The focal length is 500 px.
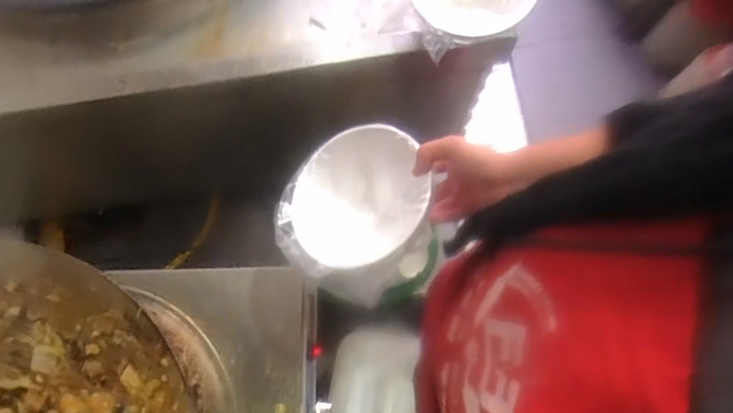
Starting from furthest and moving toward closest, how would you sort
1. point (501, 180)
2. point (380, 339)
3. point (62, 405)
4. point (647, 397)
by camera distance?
1. point (380, 339)
2. point (62, 405)
3. point (501, 180)
4. point (647, 397)

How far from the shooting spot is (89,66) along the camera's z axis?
2.465 feet

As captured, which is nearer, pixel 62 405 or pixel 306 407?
pixel 62 405

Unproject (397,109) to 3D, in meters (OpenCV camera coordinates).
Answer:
(0.051, -0.160, 0.828)

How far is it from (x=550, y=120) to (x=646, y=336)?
5.432 ft

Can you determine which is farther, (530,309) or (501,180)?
(501,180)

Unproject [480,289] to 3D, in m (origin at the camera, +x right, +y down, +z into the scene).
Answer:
(0.095, 0.069, 0.415)

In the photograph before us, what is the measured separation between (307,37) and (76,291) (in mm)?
481

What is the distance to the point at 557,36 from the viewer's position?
1.594 metres

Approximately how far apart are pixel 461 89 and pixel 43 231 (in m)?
1.254

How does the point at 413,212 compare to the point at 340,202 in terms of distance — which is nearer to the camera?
the point at 413,212

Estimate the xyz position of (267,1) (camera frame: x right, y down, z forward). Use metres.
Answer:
(-0.157, -0.323, 0.789)

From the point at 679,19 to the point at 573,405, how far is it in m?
1.626

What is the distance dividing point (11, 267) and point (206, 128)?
0.383 m

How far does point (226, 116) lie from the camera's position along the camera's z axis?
81.3 cm

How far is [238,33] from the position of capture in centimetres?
79.3

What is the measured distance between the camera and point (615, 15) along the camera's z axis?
1.524 metres

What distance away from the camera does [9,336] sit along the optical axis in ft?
1.843

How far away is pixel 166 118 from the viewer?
81.0cm

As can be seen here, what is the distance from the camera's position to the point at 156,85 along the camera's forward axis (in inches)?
28.47

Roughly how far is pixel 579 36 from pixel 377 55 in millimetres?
1149

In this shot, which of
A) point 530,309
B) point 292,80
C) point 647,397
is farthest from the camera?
point 292,80

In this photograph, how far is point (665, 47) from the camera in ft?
5.110
